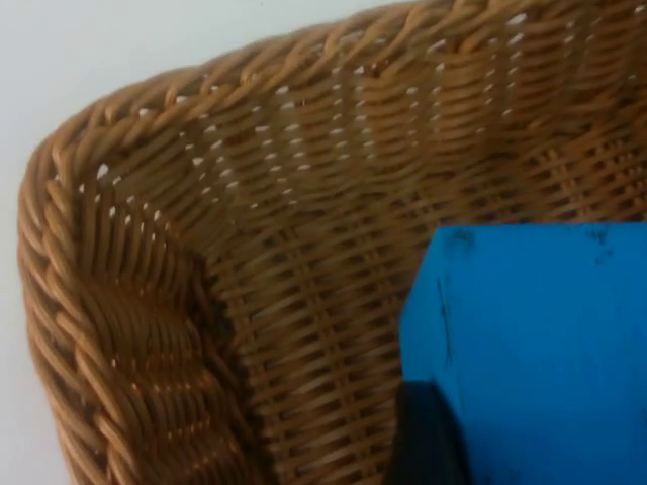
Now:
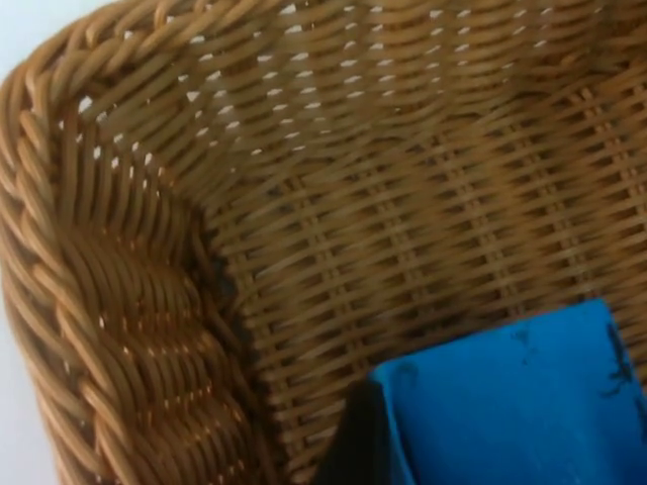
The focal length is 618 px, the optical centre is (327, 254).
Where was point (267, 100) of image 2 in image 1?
[264, 163]
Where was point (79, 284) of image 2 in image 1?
[95, 329]
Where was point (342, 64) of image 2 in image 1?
[330, 132]
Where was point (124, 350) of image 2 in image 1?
[133, 386]
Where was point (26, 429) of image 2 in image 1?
[41, 459]
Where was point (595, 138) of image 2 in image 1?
[561, 194]
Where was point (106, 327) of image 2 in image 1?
[118, 367]
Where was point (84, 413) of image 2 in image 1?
[98, 443]
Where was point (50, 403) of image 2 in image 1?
[68, 433]
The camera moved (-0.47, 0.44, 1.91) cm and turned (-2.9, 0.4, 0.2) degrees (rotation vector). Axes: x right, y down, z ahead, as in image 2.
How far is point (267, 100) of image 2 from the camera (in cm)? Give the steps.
Same point in image 1: (264, 163)
Lens distortion: small
Without the rotation = (264, 163) rotated by (2.9, -0.4, -0.2) degrees = (259, 131)
Shift in y = 131 - 100 = 31 px
Pixels from centre = 131 - 254 = -123 px
Depth = (focal length · move down - pixels from centre · move ahead) / shift = (618 · 0.44 - (-123) · 1.91) / 31 = (271.92 - (-234.93)) / 31 = 506.85 / 31 = 16.4 cm
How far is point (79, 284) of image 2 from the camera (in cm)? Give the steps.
Same point in image 1: (95, 329)
Lens distortion: small
Without the rotation = (95, 329) rotated by (2.9, -0.4, -0.2) degrees = (91, 298)
Shift in y = 298 - 284 = 14 px
Pixels from centre = 298 - 254 = 44 px
Depth = (focal length · move down - pixels from centre · move ahead) / shift = (618 · 0.44 - 44 · 1.91) / 14 = (271.92 - 84.04) / 14 = 187.88 / 14 = 13.4 cm
